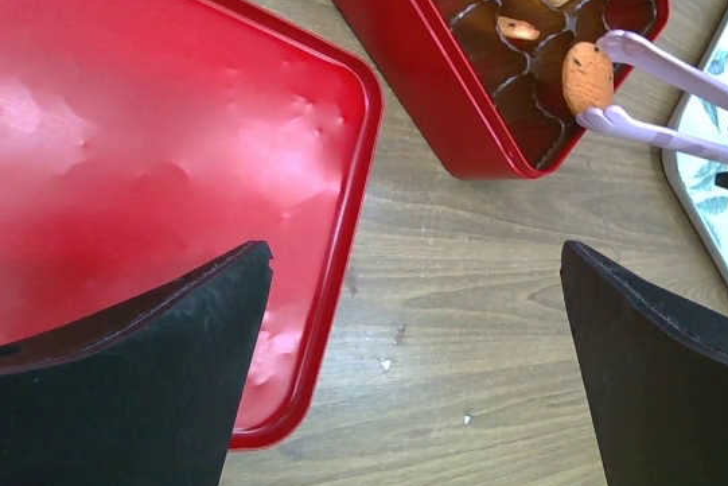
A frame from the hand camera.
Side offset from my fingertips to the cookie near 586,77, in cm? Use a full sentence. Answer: The off-center distance of the cookie near 586,77 from the gripper centerline is 8.2 centimetres right.
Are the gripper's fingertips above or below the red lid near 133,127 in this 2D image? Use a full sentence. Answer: The gripper's fingertips appear below the red lid near 133,127 in the 2D image.
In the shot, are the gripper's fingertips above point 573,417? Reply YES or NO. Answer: YES.
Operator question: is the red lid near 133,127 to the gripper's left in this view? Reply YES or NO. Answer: YES
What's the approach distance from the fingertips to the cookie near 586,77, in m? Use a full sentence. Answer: Only counting the approach direction, the cookie near 586,77 is forward of the fingertip plane by 0.129 metres.
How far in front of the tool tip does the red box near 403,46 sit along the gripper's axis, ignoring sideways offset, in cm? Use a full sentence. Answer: The fingertips would draw even with the red box near 403,46 after a forward move of 13.3 centimetres.
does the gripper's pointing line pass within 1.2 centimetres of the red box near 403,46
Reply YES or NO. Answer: NO
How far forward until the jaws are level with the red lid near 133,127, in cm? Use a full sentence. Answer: The approach-axis offset between the TCP and the red lid near 133,127 is 7.1 centimetres.
